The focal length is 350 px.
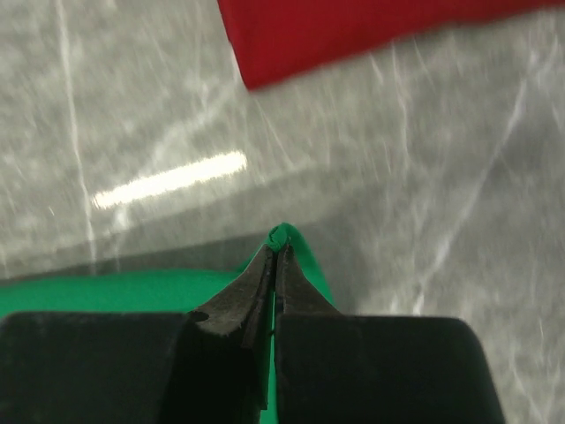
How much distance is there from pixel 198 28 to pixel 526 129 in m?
0.211

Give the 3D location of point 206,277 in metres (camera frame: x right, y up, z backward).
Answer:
(-0.059, -0.047, -0.244)

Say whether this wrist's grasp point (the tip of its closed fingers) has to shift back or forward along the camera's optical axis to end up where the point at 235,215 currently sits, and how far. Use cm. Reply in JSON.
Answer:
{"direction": "forward", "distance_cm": 8.9}

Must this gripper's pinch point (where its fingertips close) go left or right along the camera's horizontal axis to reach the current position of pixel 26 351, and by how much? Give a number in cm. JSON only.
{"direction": "left", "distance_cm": 1.9}

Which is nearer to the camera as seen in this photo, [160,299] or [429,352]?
[429,352]

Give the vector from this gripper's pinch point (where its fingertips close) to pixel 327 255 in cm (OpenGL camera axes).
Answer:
(3.1, -1.2, -8.6)

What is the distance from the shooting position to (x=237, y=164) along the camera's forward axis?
23.1 cm

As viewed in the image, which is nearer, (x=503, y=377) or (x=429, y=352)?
(x=429, y=352)

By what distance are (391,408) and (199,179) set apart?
0.222 metres

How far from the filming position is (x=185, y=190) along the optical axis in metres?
0.239

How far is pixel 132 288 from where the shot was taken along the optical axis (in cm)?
25.4

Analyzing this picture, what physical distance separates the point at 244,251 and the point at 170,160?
8.0cm

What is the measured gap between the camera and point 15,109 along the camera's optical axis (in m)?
0.244

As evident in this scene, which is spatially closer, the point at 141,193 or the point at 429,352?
the point at 429,352

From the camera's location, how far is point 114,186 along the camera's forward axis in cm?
24.5

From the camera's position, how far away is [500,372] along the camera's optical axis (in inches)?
9.22

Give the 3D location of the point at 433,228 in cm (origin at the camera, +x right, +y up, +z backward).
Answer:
(9.2, -1.1, -22.2)

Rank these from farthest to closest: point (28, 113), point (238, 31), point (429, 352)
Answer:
point (28, 113)
point (238, 31)
point (429, 352)

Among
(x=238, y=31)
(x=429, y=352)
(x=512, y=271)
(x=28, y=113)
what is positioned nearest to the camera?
(x=429, y=352)

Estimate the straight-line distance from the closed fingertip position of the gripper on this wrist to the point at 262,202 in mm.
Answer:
89

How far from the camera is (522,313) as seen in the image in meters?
0.225

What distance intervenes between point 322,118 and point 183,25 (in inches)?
4.22

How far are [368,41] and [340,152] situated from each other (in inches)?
2.58

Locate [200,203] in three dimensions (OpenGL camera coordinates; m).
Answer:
(-0.061, 0.005, -0.239)

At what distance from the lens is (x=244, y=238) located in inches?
9.45

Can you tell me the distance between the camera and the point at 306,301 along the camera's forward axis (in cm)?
8.5

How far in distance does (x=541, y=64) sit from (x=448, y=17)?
7.0 cm
